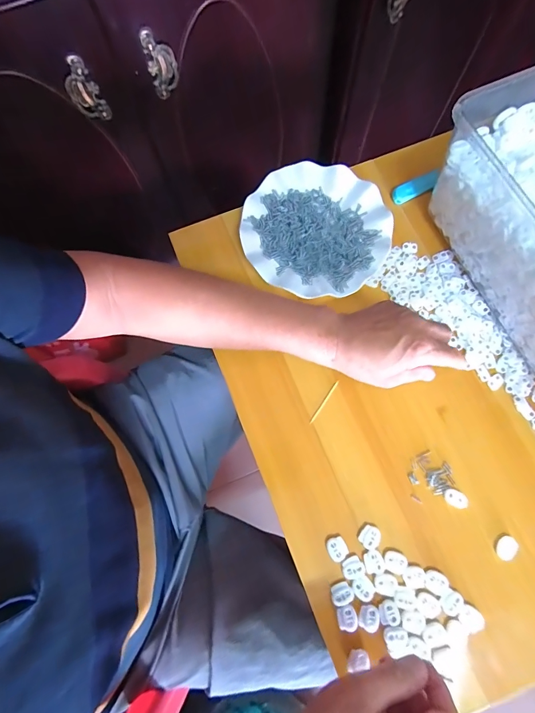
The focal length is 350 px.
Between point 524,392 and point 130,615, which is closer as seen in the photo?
point 130,615

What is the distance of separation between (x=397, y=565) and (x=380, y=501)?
6.1 centimetres

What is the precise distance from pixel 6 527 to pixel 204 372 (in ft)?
1.02

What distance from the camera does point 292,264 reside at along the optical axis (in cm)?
43.1

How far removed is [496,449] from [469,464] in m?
0.03

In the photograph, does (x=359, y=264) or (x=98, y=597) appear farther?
(x=359, y=264)

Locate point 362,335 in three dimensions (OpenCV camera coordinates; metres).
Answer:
(0.093, -0.020, 0.340)

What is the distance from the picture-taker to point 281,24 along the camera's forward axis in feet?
1.77

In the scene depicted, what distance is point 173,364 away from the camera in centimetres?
49.5

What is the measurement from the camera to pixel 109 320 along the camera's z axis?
328 mm

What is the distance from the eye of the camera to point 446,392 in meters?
0.39

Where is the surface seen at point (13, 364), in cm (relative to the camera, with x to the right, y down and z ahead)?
(-18.9, 0.6, 26.0)

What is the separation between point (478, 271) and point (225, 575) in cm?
47.7

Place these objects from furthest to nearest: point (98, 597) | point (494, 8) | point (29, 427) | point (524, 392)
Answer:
point (494, 8)
point (524, 392)
point (98, 597)
point (29, 427)

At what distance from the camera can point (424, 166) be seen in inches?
19.61

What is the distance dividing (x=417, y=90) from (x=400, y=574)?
0.84m

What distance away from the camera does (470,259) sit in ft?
1.34

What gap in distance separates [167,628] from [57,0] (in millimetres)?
734

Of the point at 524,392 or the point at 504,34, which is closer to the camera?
the point at 524,392

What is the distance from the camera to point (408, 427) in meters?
0.39

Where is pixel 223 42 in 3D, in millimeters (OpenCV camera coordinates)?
(-70, -495, 548)

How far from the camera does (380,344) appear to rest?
0.34m

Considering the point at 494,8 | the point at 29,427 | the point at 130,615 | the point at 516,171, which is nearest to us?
the point at 29,427
